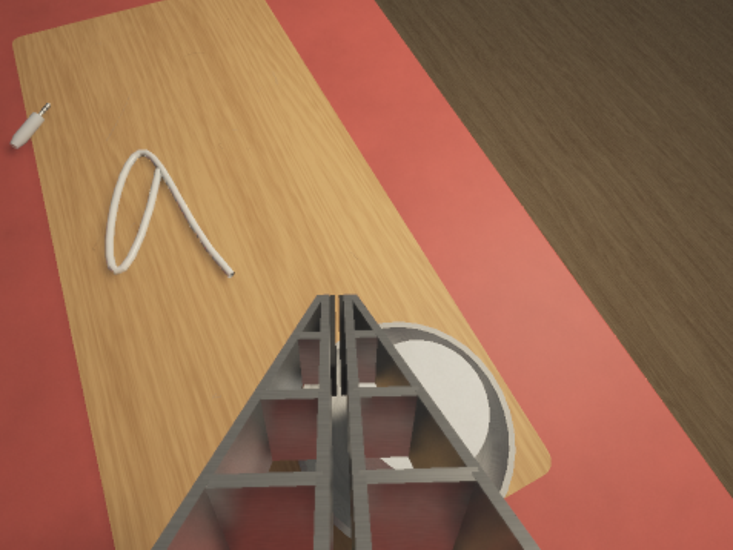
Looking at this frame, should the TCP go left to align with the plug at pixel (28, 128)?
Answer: Yep.
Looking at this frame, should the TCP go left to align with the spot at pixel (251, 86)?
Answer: Yep.
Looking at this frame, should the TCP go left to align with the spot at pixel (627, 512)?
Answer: Nope.
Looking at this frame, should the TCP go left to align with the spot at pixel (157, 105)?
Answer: Yep.
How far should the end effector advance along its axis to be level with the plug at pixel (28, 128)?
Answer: 23.3 cm.
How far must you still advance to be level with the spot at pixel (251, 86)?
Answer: 28.4 cm.
